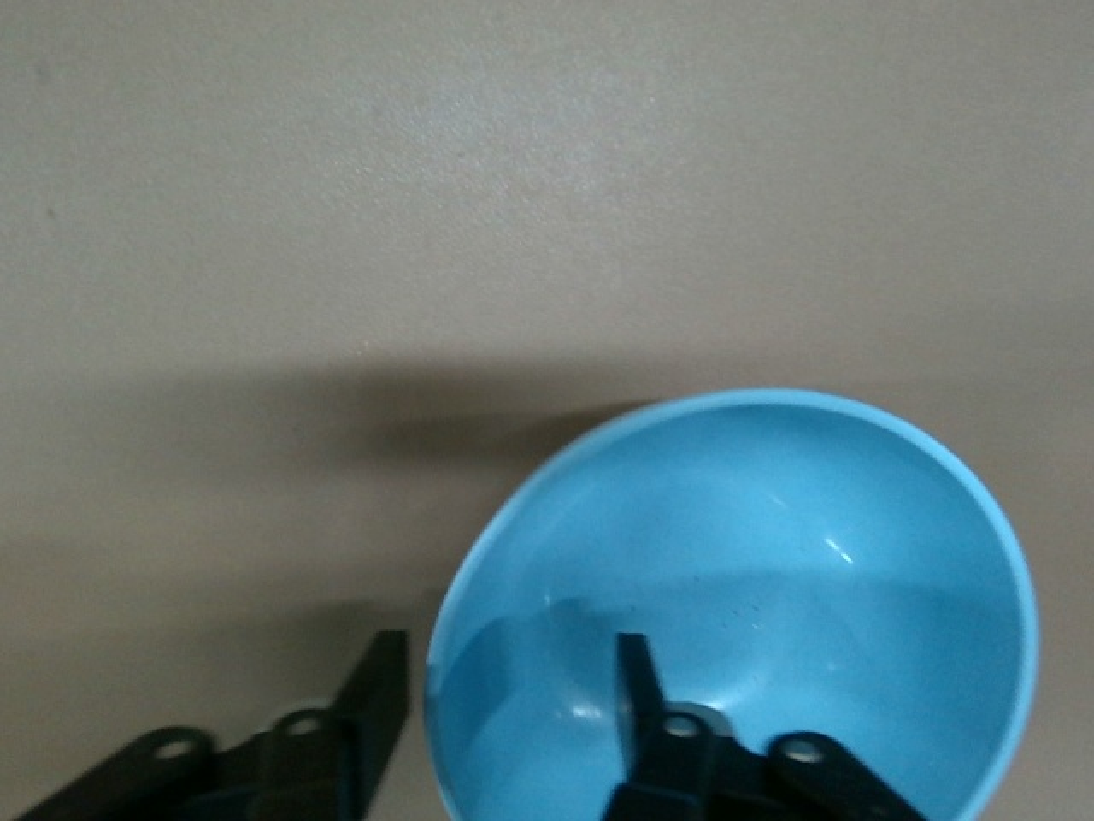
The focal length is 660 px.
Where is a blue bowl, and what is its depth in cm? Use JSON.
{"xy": [770, 565], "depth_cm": 18.1}
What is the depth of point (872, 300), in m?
0.18
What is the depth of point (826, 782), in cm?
9.8
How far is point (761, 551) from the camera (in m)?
0.18
